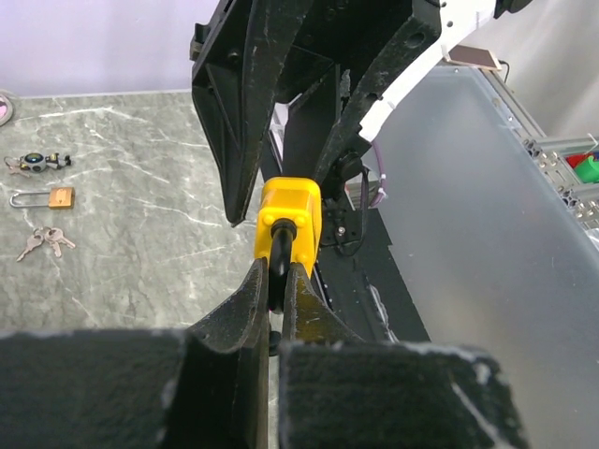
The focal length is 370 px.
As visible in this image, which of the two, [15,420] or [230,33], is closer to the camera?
[15,420]

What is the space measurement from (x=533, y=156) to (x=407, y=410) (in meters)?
0.837

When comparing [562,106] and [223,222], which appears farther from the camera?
[562,106]

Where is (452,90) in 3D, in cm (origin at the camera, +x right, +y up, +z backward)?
(33.1, 29.4, -78.2)

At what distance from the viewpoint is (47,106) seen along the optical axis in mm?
560

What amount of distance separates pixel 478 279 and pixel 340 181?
0.840ft

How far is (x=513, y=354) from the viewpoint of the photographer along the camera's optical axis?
493 mm

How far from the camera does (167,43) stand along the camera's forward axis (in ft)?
1.960

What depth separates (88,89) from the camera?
2.044ft

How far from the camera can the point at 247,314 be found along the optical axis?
0.090 metres

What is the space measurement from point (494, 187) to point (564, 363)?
0.989 ft

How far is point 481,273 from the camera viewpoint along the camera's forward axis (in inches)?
21.69

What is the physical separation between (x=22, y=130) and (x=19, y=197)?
12.1 cm

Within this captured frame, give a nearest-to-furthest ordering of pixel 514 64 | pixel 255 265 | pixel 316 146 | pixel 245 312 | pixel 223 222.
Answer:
1. pixel 245 312
2. pixel 255 265
3. pixel 316 146
4. pixel 223 222
5. pixel 514 64

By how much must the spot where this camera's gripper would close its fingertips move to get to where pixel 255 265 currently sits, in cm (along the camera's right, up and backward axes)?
(-1.0, 0.3, 1.3)

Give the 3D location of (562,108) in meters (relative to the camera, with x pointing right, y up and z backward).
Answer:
(0.912, 0.407, -1.248)

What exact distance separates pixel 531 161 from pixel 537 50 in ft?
1.693

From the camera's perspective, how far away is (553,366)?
496mm

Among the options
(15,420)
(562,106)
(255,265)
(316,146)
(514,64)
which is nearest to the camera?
(15,420)

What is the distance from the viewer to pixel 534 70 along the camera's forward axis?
1068 mm

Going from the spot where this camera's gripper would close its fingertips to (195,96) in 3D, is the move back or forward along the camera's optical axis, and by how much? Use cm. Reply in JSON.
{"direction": "forward", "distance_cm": 3.9}

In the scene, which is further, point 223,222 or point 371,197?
point 371,197

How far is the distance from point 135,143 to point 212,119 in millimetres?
425

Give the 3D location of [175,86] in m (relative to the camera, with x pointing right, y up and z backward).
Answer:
(-0.226, 0.258, -0.670)

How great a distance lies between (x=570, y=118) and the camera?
50.96 inches

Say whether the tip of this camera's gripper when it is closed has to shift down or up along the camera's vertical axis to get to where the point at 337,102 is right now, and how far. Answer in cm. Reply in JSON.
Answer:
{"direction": "up", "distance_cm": 7.8}

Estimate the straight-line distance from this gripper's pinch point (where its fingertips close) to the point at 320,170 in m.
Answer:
0.062
